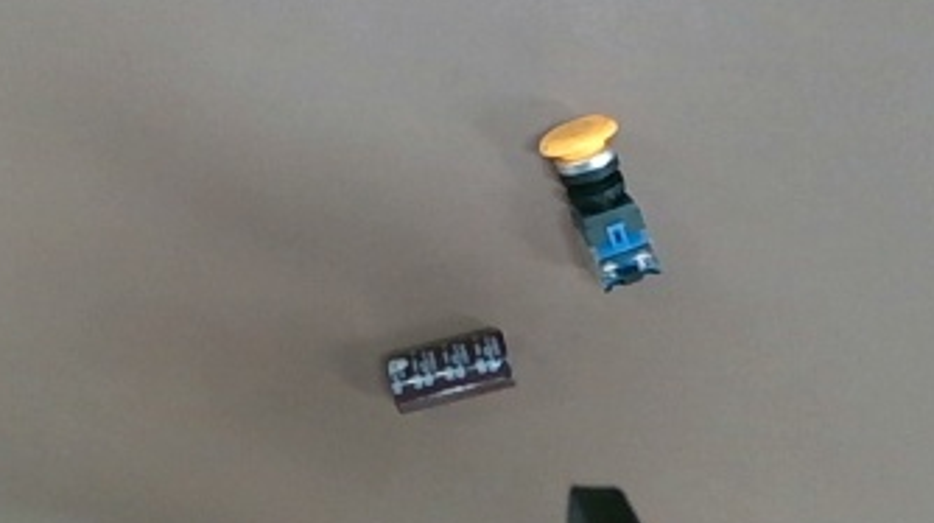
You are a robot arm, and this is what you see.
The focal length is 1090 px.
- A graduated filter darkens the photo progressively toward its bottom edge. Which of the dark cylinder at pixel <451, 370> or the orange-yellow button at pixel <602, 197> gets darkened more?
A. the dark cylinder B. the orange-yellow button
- A.
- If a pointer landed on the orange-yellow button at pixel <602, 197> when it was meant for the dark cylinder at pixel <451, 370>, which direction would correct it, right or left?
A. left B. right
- A.
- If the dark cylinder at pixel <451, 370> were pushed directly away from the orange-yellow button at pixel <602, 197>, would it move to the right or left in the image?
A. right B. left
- B.
